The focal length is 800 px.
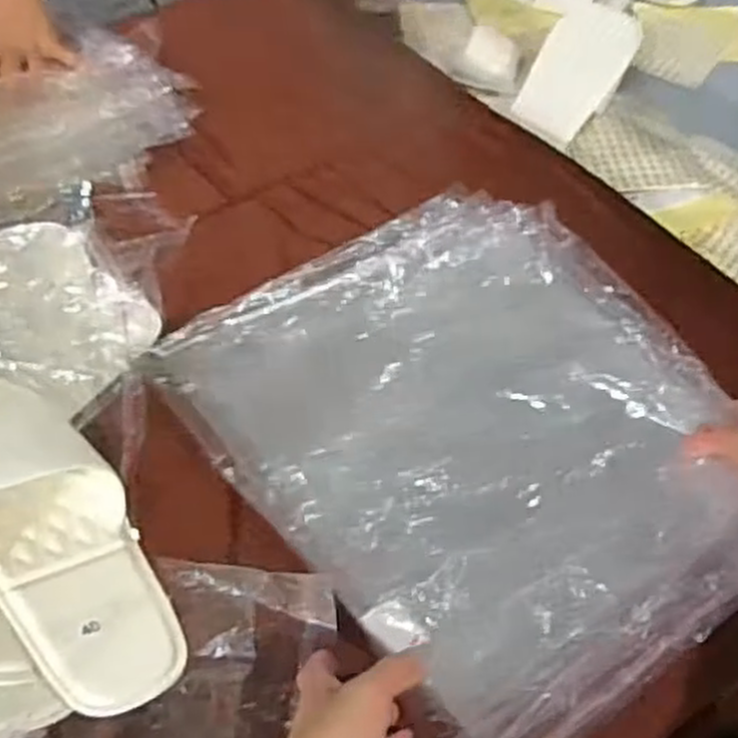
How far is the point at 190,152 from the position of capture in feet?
2.778

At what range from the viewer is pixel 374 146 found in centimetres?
85.9

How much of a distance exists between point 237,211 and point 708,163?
1.940 feet

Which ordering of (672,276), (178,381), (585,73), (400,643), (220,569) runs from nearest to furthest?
1. (400,643)
2. (220,569)
3. (178,381)
4. (672,276)
5. (585,73)

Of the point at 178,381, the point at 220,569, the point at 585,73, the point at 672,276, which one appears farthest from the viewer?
the point at 585,73

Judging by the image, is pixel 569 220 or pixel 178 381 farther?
pixel 569 220

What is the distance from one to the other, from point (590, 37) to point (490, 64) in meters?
0.134

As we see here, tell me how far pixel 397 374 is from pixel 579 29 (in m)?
0.666

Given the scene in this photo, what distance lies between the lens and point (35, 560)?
0.511 meters

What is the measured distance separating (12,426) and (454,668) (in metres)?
0.306

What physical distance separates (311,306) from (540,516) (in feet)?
0.788

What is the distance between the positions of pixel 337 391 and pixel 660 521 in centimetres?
24.9

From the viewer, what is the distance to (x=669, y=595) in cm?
47.8

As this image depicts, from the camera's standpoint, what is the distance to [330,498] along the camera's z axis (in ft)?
1.799

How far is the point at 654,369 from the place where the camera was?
1.887ft

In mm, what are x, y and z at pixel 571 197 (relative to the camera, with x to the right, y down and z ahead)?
(203, -168, 797)

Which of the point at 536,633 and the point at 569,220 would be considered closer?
the point at 536,633

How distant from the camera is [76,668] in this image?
0.474 meters

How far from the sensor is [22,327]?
64.2 centimetres

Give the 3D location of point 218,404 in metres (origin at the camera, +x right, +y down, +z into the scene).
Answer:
(-0.102, 0.027, 0.585)

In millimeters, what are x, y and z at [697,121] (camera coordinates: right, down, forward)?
(473, -355, 1141)

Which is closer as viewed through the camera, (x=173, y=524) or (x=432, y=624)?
(x=432, y=624)

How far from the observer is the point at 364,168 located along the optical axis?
0.838 meters
